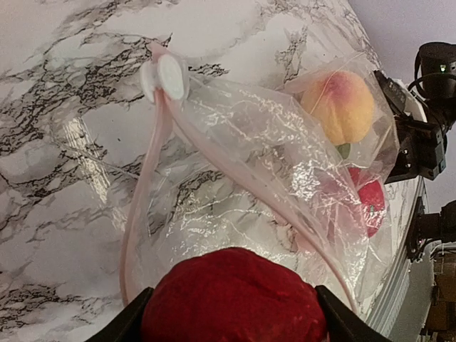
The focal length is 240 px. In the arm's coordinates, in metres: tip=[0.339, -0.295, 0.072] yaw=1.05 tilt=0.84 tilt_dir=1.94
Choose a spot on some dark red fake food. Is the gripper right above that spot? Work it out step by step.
Dark red fake food: at (231, 296)
Spot straight below the gripper: (178, 273)
Gap right in the image: about -0.019 m, after correcting for the viewing angle (in raw pixels, the point is right of the landing spot)
Gap up in the image: about 0.012 m, after correcting for the viewing angle (in raw pixels, the point is below the landing spot)
Image right, in the arm's axes = (cos(yaw), sin(yaw)) = (cos(1.05), sin(1.05)) = (0.498, 0.867)
Image up, in the arm's axes = (-sin(yaw), cos(yaw)) = (-0.867, 0.498)
Move = gap right * image right + gap up * image up = -0.019 * (0.498, 0.867) + 0.012 * (-0.867, 0.498) = (-0.020, -0.010) m
New position = tip + move = (0.339, -0.295) + (-0.020, -0.010) = (0.319, -0.305) m
Length of the move = sqrt((-0.020)^2 + (-0.010)^2) = 0.022 m
Lined up (within 0.02 m)? 0.022 >= 0.02, so no
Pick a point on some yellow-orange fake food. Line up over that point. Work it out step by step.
Yellow-orange fake food: at (341, 105)
Spot straight below the gripper: (178, 273)
Gap right in the image: about 0.100 m
Gap up in the image: about 0.119 m
Image right, in the arm's axes = (cos(yaw), sin(yaw)) = (cos(1.05), sin(1.05)) = (0.498, 0.867)
Image up, in the arm's axes = (-sin(yaw), cos(yaw)) = (-0.867, 0.498)
Move = gap right * image right + gap up * image up = 0.100 * (0.498, 0.867) + 0.119 * (-0.867, 0.498) = (-0.053, 0.146) m
New position = tip + move = (0.339, -0.295) + (-0.053, 0.146) = (0.286, -0.149) m
Length of the move = sqrt((-0.053)^2 + 0.146^2) = 0.155 m
Lined up before moving (within 0.02 m)? 0.155 >= 0.02, so no
